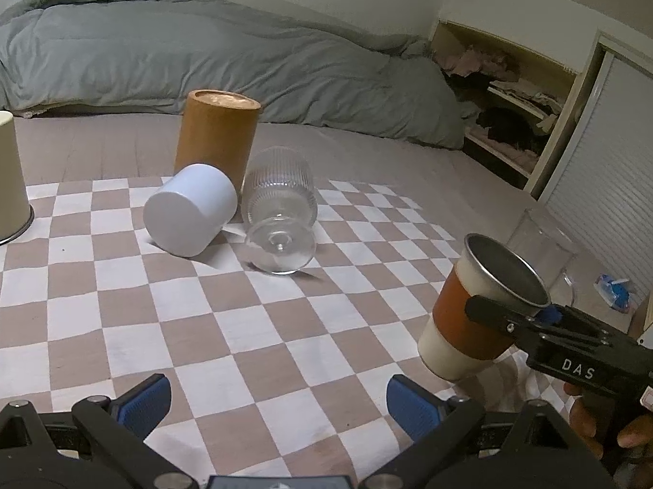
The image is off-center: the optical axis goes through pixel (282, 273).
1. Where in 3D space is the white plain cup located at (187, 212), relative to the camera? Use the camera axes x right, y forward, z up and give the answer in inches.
(-2.7, 10.4, 2.5)
